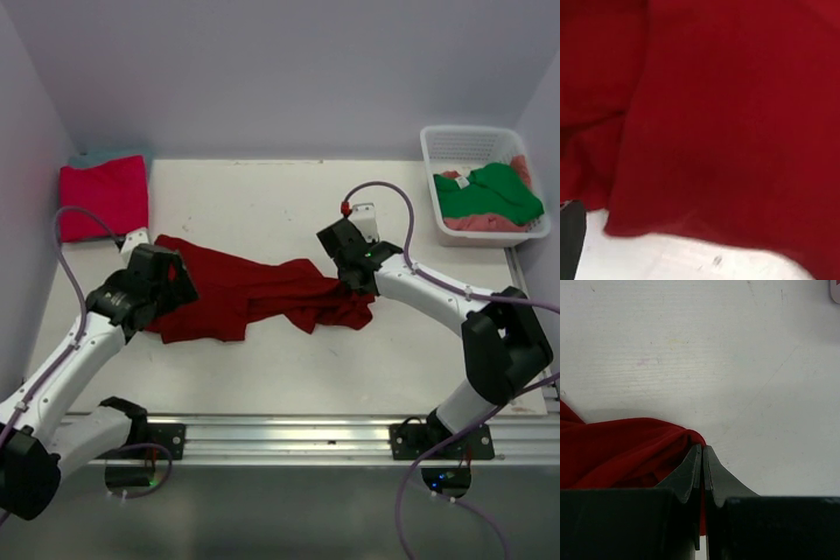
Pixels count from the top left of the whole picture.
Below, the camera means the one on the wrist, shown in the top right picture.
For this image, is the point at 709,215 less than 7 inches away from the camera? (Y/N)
N
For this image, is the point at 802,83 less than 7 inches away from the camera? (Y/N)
N
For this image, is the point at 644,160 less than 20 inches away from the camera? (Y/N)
Y
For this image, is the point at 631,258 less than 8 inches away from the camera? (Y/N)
N
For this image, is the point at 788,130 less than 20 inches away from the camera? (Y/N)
Y
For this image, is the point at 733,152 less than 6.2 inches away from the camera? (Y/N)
N
